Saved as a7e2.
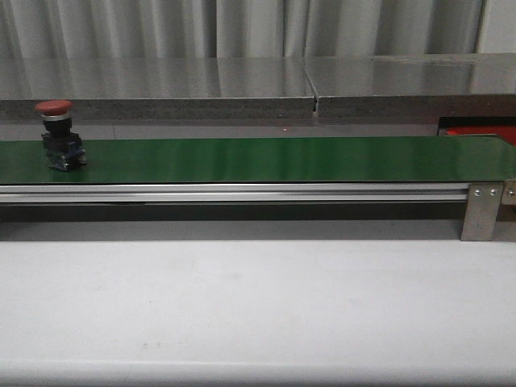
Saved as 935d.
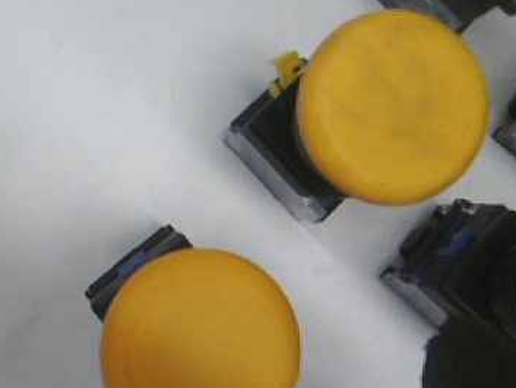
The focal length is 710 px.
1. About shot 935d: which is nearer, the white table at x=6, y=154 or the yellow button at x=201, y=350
The yellow button.
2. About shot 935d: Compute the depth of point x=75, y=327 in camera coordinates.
Around 19.9 cm.
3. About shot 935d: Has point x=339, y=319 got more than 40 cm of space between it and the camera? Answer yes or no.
No.
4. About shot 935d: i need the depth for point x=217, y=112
Around 21.1 cm.
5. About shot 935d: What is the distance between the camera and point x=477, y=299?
Around 18.7 cm.
